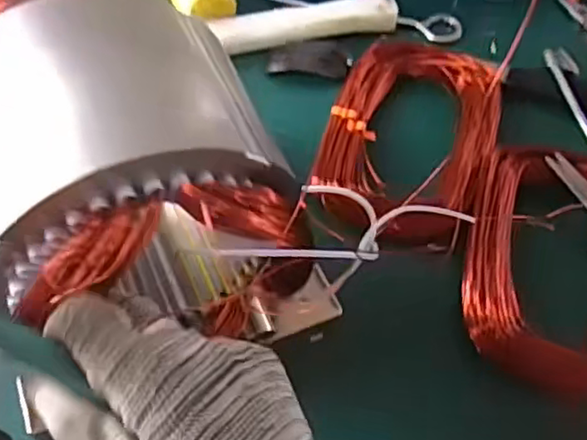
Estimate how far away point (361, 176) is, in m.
0.455
